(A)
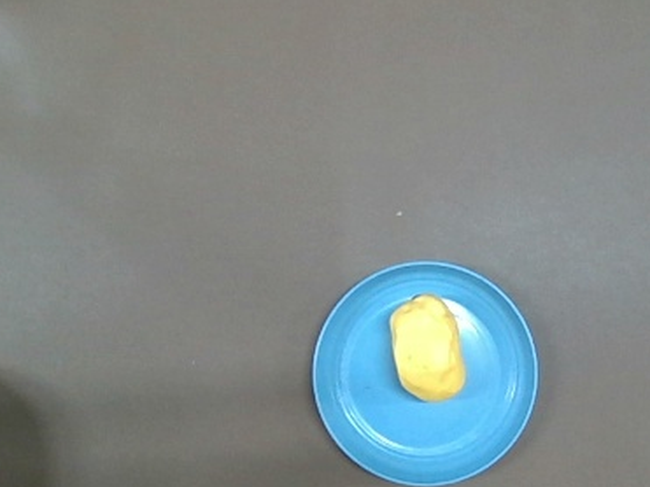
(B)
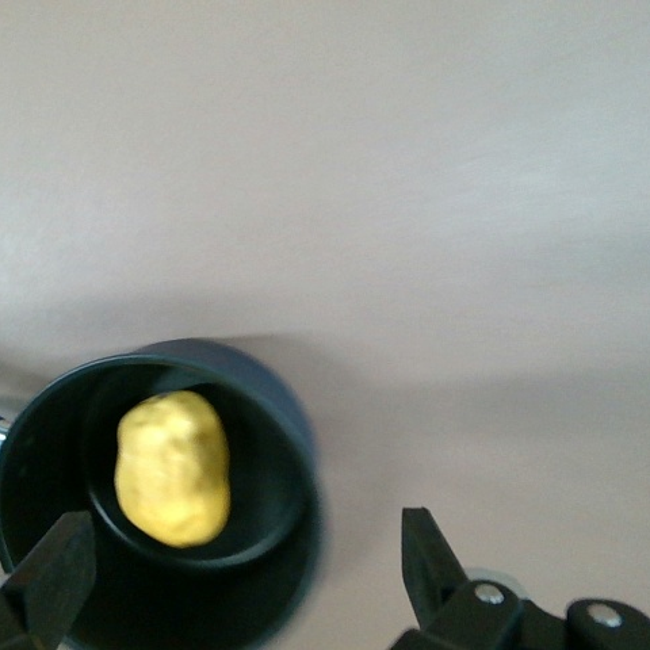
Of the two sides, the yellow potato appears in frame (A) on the right.
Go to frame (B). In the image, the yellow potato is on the left.
